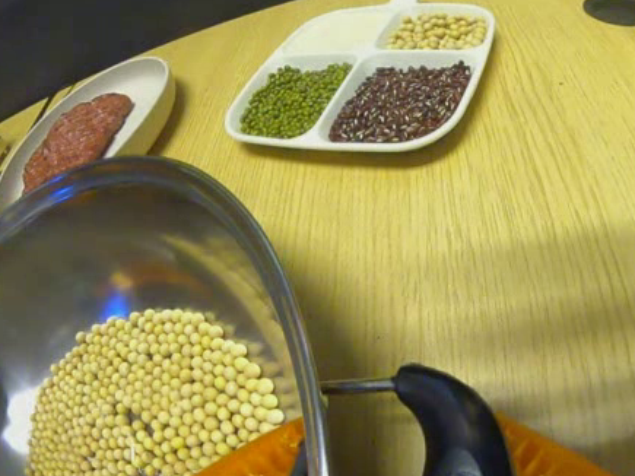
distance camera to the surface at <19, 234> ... 9.0 inches
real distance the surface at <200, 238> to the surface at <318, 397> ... 4.1 inches
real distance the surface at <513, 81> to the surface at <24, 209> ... 11.6 inches
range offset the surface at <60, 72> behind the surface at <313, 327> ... 13.9 inches
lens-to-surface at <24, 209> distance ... 8.8 inches
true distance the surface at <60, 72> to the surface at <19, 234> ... 18.1 inches
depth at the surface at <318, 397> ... 4.3 inches
